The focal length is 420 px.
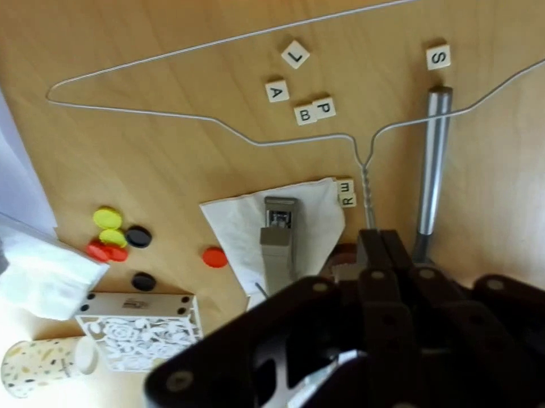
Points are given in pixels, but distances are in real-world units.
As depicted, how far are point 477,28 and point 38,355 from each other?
0.731 m

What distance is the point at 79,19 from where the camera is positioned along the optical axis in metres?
0.384

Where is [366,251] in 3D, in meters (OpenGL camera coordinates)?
(0.034, -0.017, -0.147)

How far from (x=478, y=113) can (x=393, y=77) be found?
89mm

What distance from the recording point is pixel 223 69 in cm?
39.3

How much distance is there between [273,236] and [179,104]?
0.551ft

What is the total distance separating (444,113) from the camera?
370 mm

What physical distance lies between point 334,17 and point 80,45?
233 mm

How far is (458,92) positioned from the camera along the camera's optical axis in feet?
1.218

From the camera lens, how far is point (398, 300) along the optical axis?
0.360 ft

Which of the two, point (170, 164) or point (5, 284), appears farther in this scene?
point (5, 284)

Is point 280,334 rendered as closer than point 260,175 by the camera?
Yes

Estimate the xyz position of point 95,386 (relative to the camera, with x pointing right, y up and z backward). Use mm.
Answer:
(-314, -327, -771)

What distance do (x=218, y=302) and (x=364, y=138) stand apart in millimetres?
331

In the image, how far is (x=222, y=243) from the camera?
52.7cm

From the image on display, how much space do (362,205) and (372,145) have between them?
80 mm

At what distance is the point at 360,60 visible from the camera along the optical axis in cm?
36.9

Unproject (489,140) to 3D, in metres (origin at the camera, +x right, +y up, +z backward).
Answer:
(0.212, 0.063, -0.394)

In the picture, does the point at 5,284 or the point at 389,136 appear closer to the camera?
the point at 389,136

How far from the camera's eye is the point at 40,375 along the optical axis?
2.153 ft

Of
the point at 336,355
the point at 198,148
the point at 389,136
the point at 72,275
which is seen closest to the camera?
the point at 336,355

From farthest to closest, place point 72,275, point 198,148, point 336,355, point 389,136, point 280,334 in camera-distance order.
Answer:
1. point 72,275
2. point 198,148
3. point 389,136
4. point 336,355
5. point 280,334

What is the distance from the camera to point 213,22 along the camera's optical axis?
36.7 centimetres
